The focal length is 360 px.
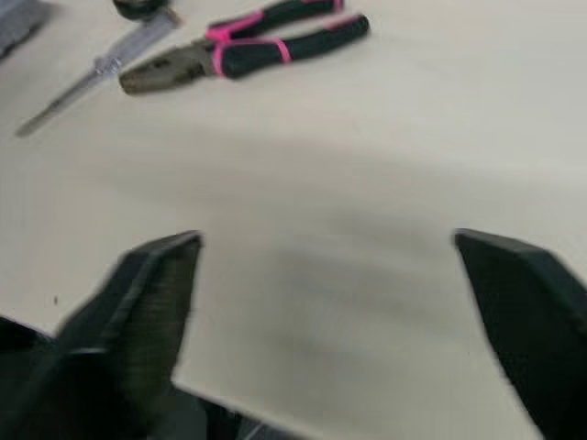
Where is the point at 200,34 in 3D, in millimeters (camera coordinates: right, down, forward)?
(-67, -132, 257)

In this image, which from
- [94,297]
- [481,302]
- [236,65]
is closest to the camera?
[94,297]

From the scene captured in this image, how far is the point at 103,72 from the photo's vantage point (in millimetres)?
242

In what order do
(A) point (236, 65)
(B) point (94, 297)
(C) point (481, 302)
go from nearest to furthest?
(B) point (94, 297) → (C) point (481, 302) → (A) point (236, 65)

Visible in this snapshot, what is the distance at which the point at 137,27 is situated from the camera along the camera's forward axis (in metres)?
0.266

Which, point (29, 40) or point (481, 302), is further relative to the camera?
point (29, 40)

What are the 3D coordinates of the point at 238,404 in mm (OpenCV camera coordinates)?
(-17, 58, 112)

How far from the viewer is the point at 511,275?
75 mm

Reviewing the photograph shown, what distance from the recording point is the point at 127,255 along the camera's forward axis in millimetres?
72

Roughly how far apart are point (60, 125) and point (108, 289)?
0.201m

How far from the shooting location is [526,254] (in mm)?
72

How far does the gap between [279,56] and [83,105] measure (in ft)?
0.415

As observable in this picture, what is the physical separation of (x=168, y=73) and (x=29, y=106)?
0.095 meters

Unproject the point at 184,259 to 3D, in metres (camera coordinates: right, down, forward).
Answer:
(-0.026, 0.009, 0.085)

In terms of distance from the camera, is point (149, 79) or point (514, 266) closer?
point (514, 266)

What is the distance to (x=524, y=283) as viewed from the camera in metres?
0.071

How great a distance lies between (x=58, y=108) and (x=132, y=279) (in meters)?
0.216

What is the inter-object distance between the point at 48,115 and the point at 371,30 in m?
0.217

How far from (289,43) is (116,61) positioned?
0.407 feet

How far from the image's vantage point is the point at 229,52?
21.0 cm

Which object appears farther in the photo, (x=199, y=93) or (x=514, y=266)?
(x=199, y=93)

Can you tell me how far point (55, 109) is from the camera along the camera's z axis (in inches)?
8.89

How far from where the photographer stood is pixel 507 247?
77 mm
